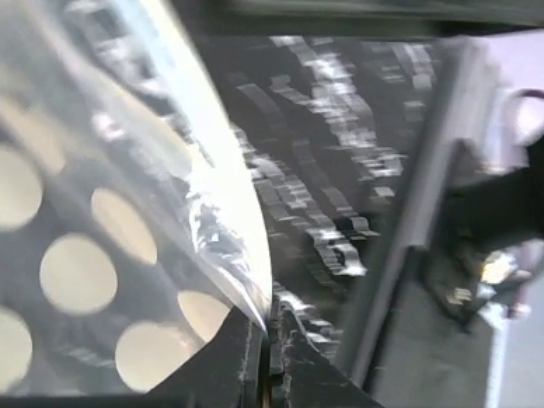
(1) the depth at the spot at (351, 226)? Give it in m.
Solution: The camera is 0.381 m from the spot at (351, 226).
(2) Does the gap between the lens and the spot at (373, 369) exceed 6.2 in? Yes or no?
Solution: Yes.
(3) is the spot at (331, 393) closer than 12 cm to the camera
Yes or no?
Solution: Yes.
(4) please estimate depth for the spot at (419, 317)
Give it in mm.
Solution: Approximately 392 mm.
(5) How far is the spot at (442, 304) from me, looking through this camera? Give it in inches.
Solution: Its depth is about 16.2 in.
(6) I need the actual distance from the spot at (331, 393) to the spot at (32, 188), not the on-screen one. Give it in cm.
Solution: My estimate is 19.0 cm.
